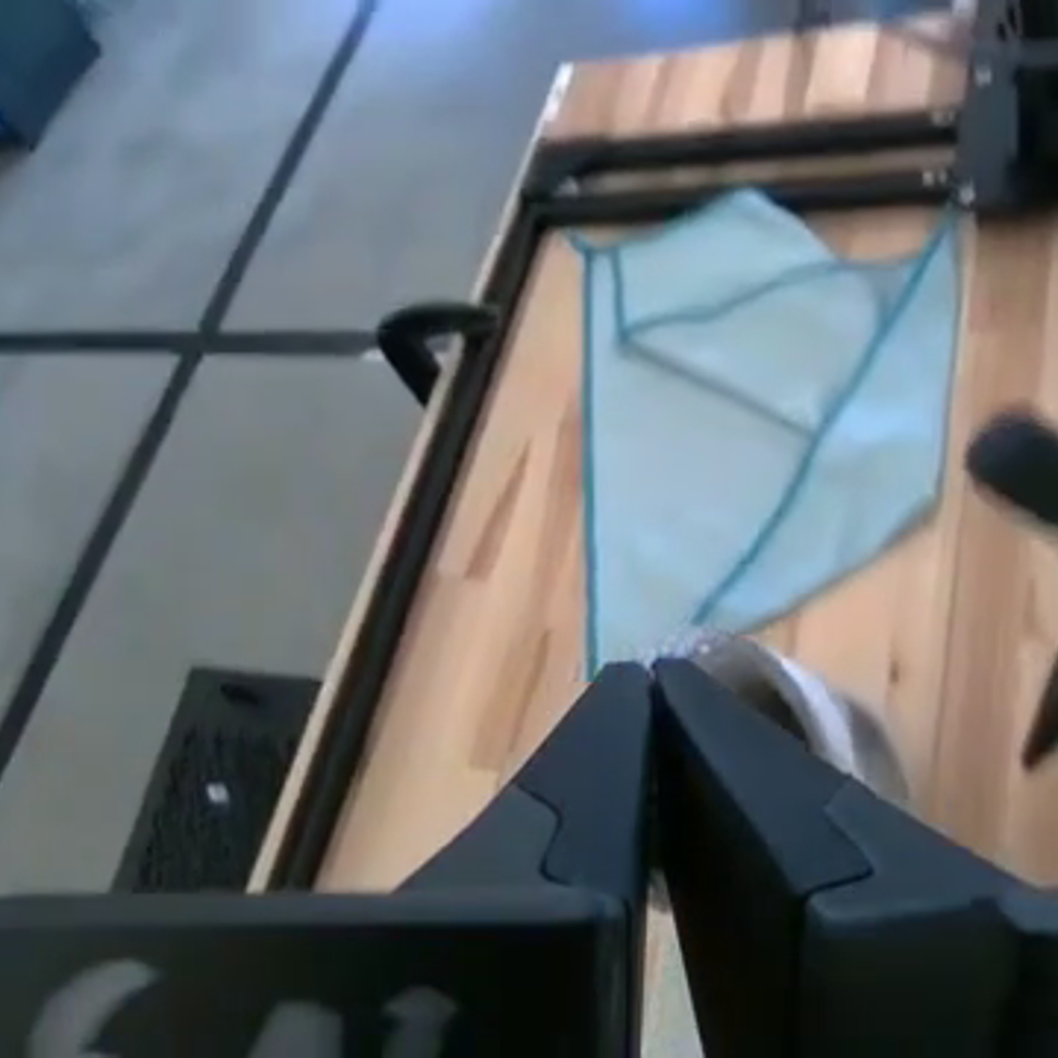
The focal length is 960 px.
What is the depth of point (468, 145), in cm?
225.6
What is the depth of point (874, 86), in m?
0.696
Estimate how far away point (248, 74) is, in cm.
278.9
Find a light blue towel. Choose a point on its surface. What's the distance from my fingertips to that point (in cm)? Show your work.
Where the fingertips would meet: at (643, 705), depth ≈ 11.0 cm
Light blue towel: at (765, 342), depth ≈ 61.7 cm
Forward = object depth - fingertip depth = 61.7 - 11.0 = 50.7 cm
Right of the fingertips ≈ 12.6 cm
Down from the fingertips ≈ -14.6 cm
Straight-line distance = √(forward² + right² + down²) = √(50.7² + 12.6² + (-14.6)²) = 54.2 cm
